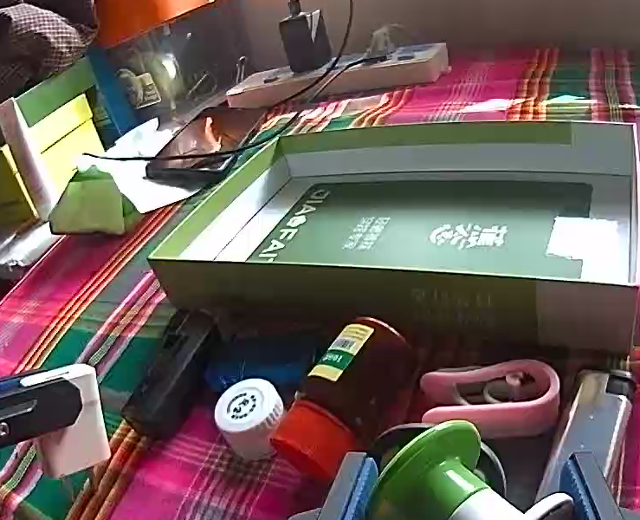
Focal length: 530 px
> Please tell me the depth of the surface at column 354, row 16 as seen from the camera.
It's 68.3 centimeters away.
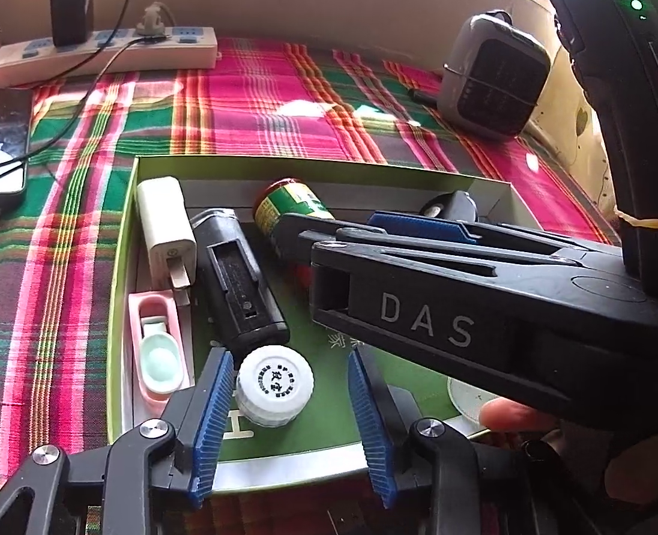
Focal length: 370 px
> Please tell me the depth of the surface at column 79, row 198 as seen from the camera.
It's 16.9 centimeters away.
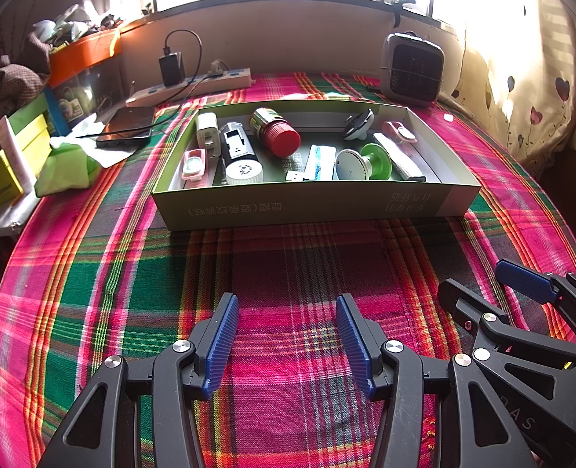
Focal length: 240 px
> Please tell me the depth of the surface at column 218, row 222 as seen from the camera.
It's 15.4 centimeters away.
